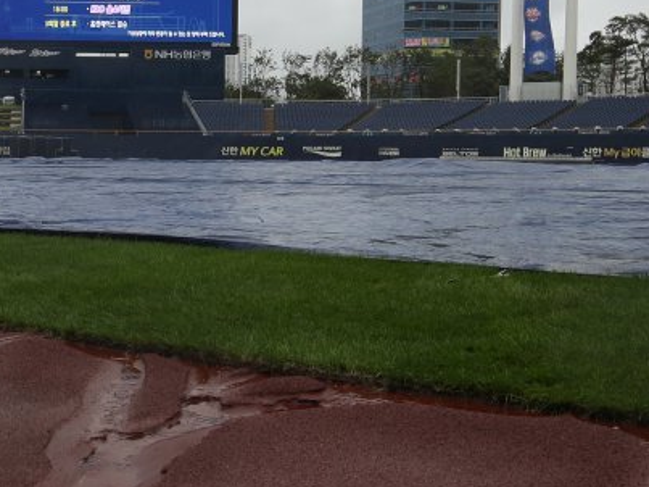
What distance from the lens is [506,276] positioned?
9.13 m

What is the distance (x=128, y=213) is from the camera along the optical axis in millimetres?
16771

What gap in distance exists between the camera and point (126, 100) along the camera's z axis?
168ft

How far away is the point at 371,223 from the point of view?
1568 cm

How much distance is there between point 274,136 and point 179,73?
7.07m

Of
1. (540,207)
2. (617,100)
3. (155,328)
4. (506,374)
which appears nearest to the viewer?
(506,374)

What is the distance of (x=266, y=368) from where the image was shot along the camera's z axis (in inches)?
240

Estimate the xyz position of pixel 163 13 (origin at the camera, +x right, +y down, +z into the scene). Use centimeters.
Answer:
(-729, -1032, 4896)

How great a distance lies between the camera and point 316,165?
40.2 metres

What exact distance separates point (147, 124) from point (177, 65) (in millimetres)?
3150

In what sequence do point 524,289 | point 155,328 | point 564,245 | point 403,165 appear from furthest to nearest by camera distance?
point 403,165, point 564,245, point 524,289, point 155,328

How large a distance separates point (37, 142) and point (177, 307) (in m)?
38.9

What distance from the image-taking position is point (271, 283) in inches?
346

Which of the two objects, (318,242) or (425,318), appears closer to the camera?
(425,318)

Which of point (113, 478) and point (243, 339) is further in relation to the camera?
point (243, 339)

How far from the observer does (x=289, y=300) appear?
7.89 meters

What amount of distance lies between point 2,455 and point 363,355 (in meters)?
2.29

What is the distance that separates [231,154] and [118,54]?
7545 millimetres

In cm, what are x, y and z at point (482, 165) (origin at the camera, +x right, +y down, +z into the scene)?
(527, -269, 3972)

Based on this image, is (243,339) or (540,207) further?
(540,207)

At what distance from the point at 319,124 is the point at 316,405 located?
179 feet

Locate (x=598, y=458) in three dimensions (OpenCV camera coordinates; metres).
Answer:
(1.09, 0.88, 4.73)

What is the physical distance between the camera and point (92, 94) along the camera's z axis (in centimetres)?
5075
